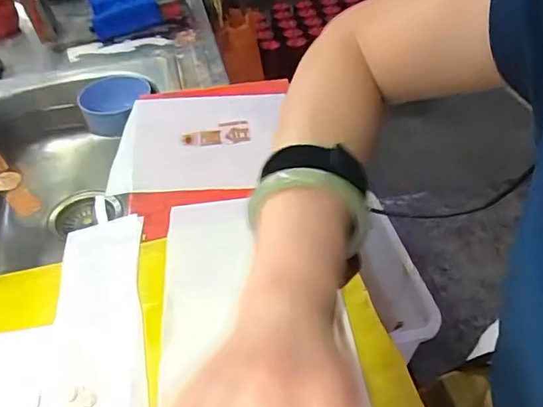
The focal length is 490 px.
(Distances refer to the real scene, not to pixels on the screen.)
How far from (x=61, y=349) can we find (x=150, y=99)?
386mm

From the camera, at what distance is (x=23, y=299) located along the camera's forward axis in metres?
0.450

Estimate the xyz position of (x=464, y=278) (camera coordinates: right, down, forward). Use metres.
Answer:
(0.478, 0.186, 1.230)

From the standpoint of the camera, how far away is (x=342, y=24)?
348mm

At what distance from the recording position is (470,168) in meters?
1.538

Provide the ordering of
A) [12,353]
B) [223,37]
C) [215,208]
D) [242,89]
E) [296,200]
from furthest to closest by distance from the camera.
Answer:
[223,37] > [242,89] > [215,208] > [12,353] > [296,200]

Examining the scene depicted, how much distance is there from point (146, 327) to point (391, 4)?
0.322 metres

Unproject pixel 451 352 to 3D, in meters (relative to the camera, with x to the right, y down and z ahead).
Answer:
(0.397, 0.328, 1.094)

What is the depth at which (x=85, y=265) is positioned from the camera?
49.1 centimetres

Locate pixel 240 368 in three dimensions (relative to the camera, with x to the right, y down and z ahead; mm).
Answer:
(-12, 64, 190)

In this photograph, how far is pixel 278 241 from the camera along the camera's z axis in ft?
0.885

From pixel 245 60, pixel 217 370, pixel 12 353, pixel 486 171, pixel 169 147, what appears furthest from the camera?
pixel 486 171

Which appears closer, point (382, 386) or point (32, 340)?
point (382, 386)

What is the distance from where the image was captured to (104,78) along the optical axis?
808 millimetres

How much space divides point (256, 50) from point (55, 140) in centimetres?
55.5

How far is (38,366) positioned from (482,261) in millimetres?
1154

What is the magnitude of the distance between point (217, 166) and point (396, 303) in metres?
0.620

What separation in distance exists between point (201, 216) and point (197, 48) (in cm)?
44.6

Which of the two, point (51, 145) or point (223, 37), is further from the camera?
point (223, 37)

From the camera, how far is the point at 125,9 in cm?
89.6

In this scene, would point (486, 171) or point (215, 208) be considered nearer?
point (215, 208)

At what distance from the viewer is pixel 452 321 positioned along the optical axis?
1134 millimetres

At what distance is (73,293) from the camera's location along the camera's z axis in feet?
1.507
